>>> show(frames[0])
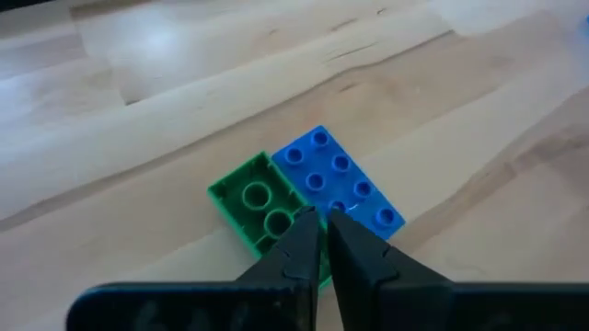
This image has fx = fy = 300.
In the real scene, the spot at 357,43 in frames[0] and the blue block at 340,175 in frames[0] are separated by 113 millimetres, point to point.
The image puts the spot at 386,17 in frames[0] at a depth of 220 millimetres.
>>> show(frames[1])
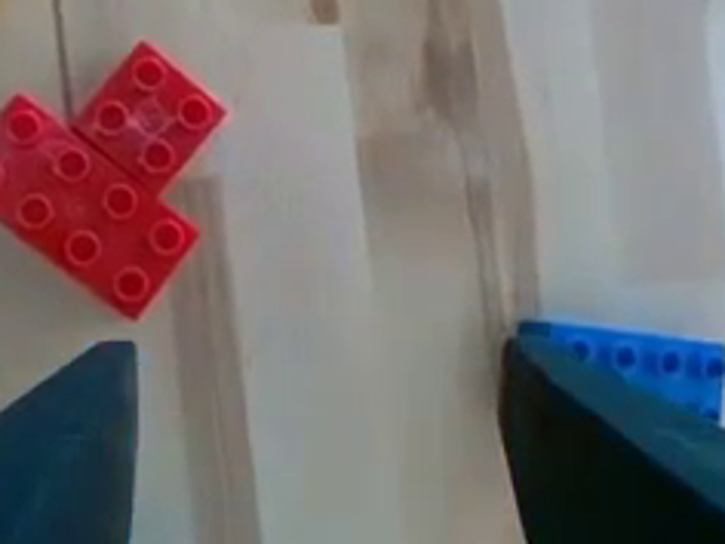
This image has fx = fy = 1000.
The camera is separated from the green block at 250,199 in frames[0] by 130 millimetres.
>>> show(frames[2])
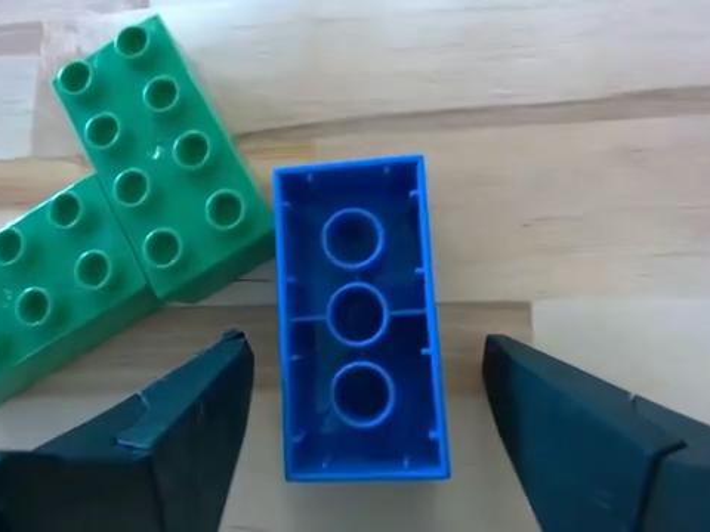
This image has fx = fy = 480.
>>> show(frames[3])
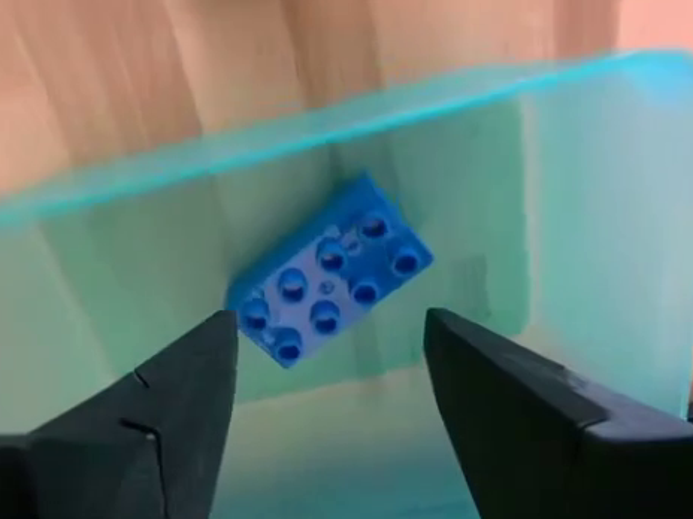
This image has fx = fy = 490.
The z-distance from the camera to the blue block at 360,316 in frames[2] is 101 millimetres.
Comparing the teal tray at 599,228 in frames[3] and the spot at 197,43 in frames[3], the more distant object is the teal tray at 599,228 in frames[3].
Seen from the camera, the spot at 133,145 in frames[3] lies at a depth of 149 millimetres.
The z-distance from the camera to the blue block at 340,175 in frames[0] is 141 millimetres.
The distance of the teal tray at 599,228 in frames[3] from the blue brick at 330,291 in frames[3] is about 102 millimetres.
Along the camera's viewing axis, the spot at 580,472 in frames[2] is 74 millimetres out.
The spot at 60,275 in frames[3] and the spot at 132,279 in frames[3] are 25 millimetres apart.
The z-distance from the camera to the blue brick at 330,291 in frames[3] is 156 millimetres.
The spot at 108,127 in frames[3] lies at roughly 146 millimetres from the camera.
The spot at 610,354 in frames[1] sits 318 millimetres from the camera.
